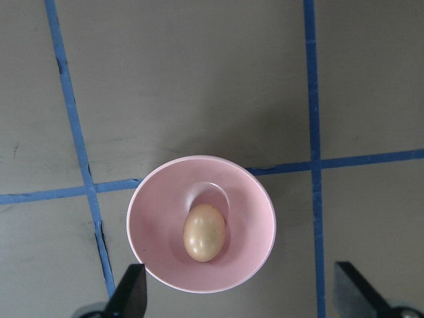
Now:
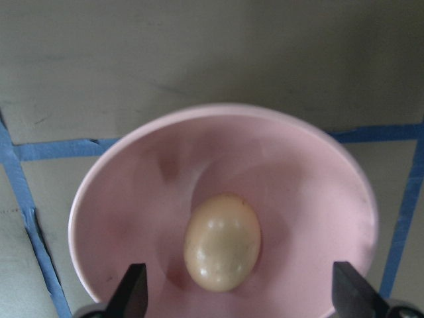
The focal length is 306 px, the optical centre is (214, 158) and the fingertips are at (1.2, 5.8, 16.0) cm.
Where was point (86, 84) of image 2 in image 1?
[132, 151]
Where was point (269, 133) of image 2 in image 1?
[225, 170]
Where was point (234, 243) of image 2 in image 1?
[209, 231]
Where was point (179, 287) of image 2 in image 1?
[181, 261]
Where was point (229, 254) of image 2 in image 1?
[206, 238]
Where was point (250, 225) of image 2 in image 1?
[218, 221]
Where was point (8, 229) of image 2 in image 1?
[84, 235]
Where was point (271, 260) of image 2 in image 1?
[235, 244]
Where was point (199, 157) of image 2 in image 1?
[191, 185]
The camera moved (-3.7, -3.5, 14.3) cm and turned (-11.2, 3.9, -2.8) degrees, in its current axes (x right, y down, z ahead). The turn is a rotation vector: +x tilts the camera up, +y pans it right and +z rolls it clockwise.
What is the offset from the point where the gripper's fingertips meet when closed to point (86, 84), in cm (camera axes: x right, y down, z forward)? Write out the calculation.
Match in image 1: (132, 151)
Lens distortion: small
With the camera's turn undone = (132, 151) rotated by (11.2, -3.9, 2.8) degrees = (109, 85)
Shift in x = 109 - 86 = 23 px
Pixels from centre = 109 - 214 = -105 px
Depth = (focal length * move right - pixels from centre * move ahead) / shift = (306 * (-3.7) - (-105) * 14.3) / 23 = (-1132.2 - (-1501.5)) / 23 = 369.3 / 23 = 16.1 cm
Right of the camera = (x - centre x) * depth / focal length = (86 - 214) * 16.1 / 306 = -6.7 cm
Down from the camera = (y - centre y) * depth / focal length = (84 - 158) * 16.1 / 306 = -3.9 cm
From the fingertips = (right, down, depth) - fingertips = (-6.7, -3.9, 16.1) - (1.2, 5.8, 16.0) = (-7.9, -9.7, 0.1) cm
Would closing now pinch that exact spot? no
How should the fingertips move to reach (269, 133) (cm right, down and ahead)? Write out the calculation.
Match in image 1: (225, 170)
Lens distortion: small
With the camera's turn undone = (225, 170) rotated by (11.2, -3.9, 2.8) degrees = (205, 110)
Shift in x = 205 - 269 = -64 px
Pixels from centre = 205 - 214 = -9 px
Depth = (focal length * move right - pixels from centre * move ahead) / shift = (306 * (-3.7) - (-9) * 14.3) / (-64) = (-1132.2 - (-128.7)) / (-64) = -1003.5 / (-64) = 15.7 cm
Right of the camera = (x - centre x) * depth / focal length = (269 - 214) * 15.7 / 306 = 2.8 cm
Down from the camera = (y - centre y) * depth / focal length = (133 - 158) * 15.7 / 306 = -1.3 cm
From the fingertips = (right, down, depth) - fingertips = (2.8, -1.3, 15.7) - (1.2, 5.8, 16.0) = (1.6, -7.1, -0.3) cm
Would closing now pinch that exact spot? no
